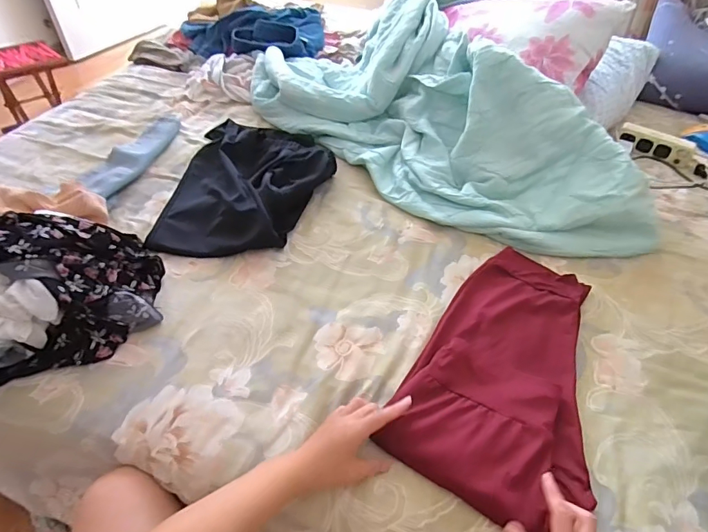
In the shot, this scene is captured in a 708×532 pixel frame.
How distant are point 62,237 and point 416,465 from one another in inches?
24.16

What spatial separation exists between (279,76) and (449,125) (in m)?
0.439

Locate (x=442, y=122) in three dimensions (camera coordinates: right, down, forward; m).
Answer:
(0.198, -0.319, 1.012)

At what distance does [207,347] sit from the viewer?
0.678 meters

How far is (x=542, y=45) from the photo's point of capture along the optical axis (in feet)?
3.363

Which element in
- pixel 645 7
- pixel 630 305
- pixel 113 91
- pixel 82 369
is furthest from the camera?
pixel 645 7

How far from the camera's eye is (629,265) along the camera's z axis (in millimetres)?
826

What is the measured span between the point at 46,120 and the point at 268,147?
0.586 metres

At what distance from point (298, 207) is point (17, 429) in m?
0.551

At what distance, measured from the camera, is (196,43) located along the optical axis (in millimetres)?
1434

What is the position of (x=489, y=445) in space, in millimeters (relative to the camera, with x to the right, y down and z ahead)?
(169, 224, 554)

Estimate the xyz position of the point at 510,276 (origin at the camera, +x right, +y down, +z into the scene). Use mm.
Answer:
(272, 18, 776)

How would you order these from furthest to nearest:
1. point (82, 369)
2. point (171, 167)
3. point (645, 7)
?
point (645, 7)
point (171, 167)
point (82, 369)

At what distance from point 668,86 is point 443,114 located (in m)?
0.754

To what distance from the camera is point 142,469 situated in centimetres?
57.5

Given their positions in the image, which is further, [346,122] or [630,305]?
[346,122]

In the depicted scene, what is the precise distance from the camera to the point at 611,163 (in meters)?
0.867

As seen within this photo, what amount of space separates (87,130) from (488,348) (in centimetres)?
106.0

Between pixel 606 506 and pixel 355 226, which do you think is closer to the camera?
pixel 606 506

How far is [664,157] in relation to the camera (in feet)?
3.557

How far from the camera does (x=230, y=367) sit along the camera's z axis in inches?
25.97

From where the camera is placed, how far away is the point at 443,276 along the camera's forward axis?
2.598 ft

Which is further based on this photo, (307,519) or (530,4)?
(530,4)
